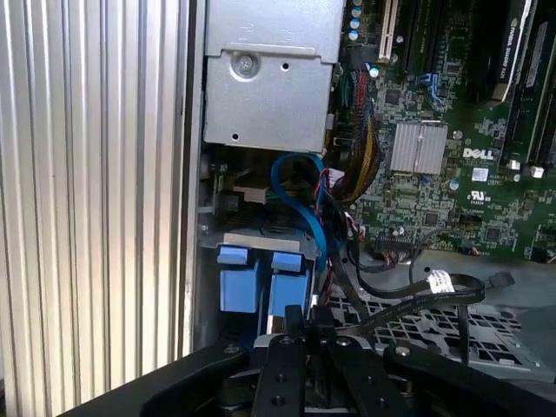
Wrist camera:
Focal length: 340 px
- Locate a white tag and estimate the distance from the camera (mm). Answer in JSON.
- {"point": [439, 281], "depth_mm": 218}
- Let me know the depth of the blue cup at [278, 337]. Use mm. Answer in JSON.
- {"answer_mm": null}
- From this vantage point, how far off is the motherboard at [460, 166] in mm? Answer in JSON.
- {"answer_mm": 304}
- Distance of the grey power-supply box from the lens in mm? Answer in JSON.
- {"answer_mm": 170}
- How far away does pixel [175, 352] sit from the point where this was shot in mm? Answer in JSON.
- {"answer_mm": 395}
